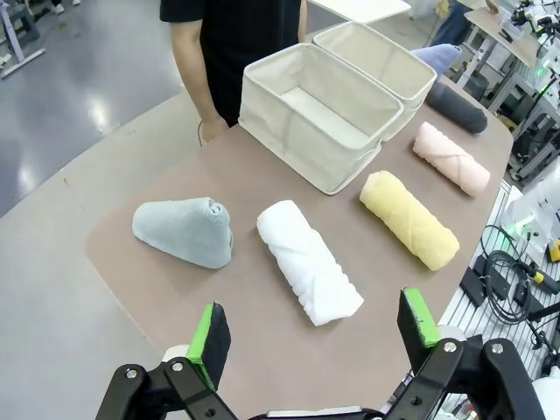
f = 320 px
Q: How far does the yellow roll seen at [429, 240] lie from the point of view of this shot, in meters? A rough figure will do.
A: 0.54 m
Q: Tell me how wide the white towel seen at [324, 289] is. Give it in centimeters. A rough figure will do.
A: 8 cm
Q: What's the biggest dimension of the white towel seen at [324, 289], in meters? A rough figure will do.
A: 0.21 m
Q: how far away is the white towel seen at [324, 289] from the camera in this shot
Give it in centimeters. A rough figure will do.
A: 46 cm
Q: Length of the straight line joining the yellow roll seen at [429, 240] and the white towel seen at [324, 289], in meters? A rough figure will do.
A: 0.23 m
